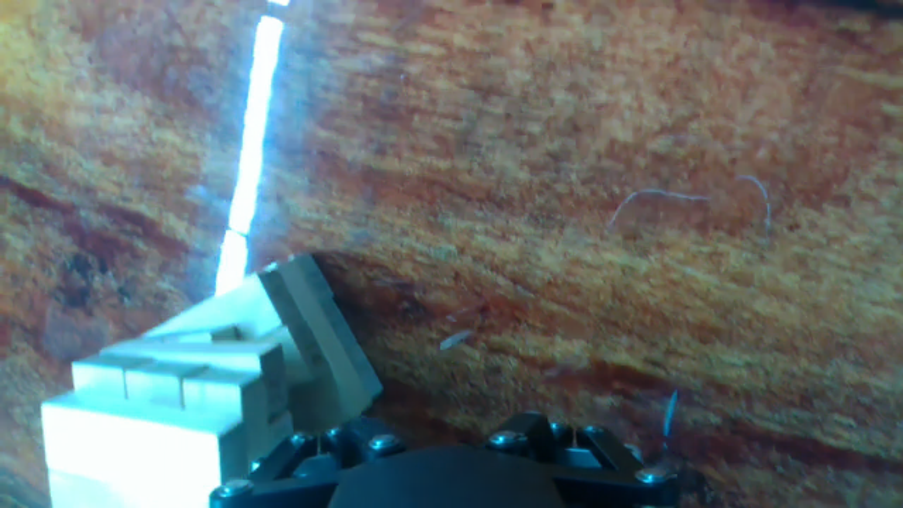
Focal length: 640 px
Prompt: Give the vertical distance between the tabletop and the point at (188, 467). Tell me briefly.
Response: Its height is 0.104 meters.

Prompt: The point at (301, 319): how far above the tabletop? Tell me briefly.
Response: It's 0.033 meters up.

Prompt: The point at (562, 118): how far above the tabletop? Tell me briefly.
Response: It's 0.000 meters up.

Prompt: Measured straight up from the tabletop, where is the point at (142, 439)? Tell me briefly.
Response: It's 0.104 meters up.

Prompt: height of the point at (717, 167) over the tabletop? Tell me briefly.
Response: Its height is 0.000 meters.

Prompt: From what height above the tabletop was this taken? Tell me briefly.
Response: The camera is at 0.259 meters.

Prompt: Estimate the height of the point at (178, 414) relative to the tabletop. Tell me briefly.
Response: Its height is 0.096 meters.

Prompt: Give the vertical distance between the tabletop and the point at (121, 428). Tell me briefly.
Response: Its height is 0.105 meters.

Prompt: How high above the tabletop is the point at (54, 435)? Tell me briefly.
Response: Its height is 0.105 meters.

